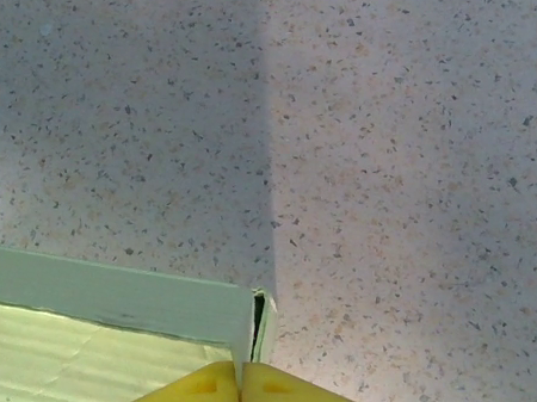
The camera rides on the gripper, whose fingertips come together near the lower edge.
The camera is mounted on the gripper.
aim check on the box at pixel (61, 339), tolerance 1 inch No
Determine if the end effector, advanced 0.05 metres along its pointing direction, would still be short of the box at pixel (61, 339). No
